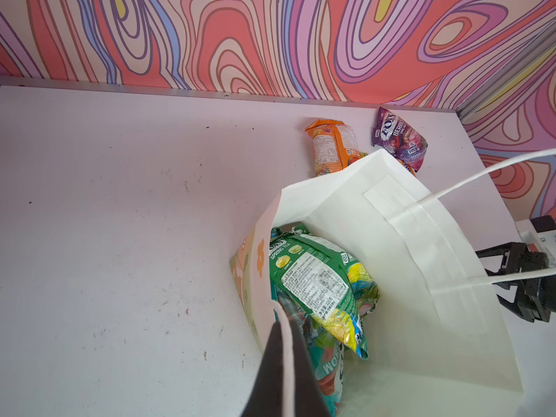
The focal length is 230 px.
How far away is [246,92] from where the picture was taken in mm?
573

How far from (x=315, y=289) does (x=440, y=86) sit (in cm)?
72.6

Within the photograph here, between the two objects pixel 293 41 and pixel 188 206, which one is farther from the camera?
pixel 293 41

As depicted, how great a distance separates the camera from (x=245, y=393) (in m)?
0.34

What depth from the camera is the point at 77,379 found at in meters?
0.31

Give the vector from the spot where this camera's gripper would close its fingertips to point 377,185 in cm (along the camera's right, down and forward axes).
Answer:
(9.6, -7.0, 12.9)

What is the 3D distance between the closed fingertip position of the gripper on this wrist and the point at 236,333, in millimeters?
308

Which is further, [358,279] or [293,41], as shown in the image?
[293,41]

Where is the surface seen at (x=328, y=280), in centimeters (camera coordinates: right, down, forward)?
(5.4, 7.1, 24.8)

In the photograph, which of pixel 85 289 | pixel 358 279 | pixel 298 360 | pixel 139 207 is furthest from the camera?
pixel 139 207

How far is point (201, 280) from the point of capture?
38.1 centimetres

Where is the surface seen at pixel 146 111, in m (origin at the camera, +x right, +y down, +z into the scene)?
(-0.265, -0.185, 0.475)

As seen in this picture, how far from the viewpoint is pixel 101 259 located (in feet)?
1.19

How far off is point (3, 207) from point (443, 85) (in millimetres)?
997

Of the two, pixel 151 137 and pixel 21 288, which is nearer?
pixel 21 288

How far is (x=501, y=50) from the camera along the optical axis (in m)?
0.59

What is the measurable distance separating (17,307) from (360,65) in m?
0.75

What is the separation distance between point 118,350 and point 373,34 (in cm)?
71.0

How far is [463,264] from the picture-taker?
0.20 m

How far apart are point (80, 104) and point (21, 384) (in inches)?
16.54

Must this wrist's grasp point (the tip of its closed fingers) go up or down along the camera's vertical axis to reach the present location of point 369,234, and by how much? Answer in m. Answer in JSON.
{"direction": "up", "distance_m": 0.023}

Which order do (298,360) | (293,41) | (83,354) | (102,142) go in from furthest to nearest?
(293,41)
(102,142)
(83,354)
(298,360)

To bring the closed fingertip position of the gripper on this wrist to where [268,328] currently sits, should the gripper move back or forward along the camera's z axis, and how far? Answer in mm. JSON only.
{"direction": "forward", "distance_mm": 43}

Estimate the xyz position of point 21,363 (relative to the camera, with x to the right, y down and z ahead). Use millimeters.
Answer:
(-322, 182, 301)

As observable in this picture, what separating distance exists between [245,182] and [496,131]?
77.0 centimetres

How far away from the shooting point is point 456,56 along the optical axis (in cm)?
58.2

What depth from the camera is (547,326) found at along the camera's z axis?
50.5 centimetres
